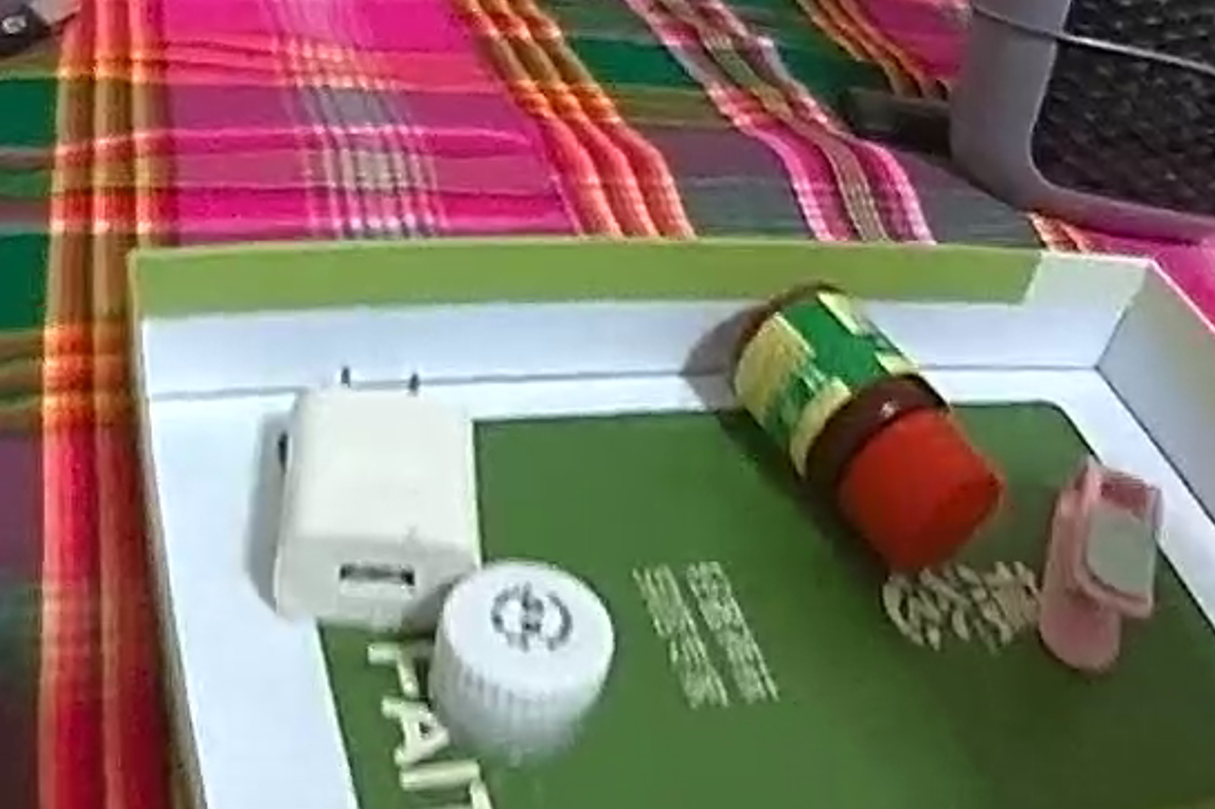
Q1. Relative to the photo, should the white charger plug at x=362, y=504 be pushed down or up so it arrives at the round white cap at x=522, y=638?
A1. Down.

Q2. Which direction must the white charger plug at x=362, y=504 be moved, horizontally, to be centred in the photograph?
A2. Right.

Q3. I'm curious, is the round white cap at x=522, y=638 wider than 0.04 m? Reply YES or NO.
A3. NO.

